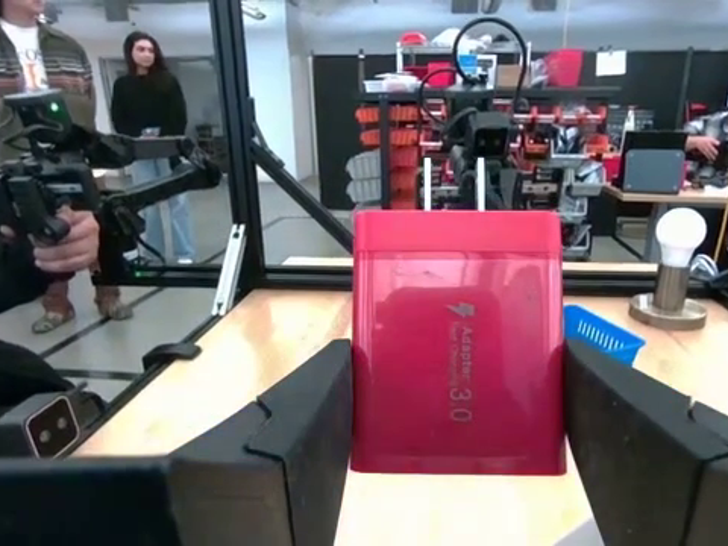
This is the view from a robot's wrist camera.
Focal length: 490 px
- Along the viewing direction, how far away is the spot at (58, 269) (meters)? Answer in a sentence.
- The depth is 0.563 metres.
- I want to know how far the spot at (537, 82) is from the camera. Use meters. Answer in a sentence.
- I'd say 2.028 metres.
- Looking at this photo, what's the depth of the spot at (540, 423) (meters)? Answer in a sentence.
- Its depth is about 0.092 metres.
- Is the spot at (193, 81) at a shallower depth than the spot at (46, 222)?
- no
- Please tell me the depth of the spot at (637, 232) as seen from the camera. Use meters. Answer in a sentence.
- I'd estimate 2.997 metres.
- Can you tell how far the spot at (302, 322) is from the camera (meters)? Tell me briefly.
- 0.681 metres, roughly.
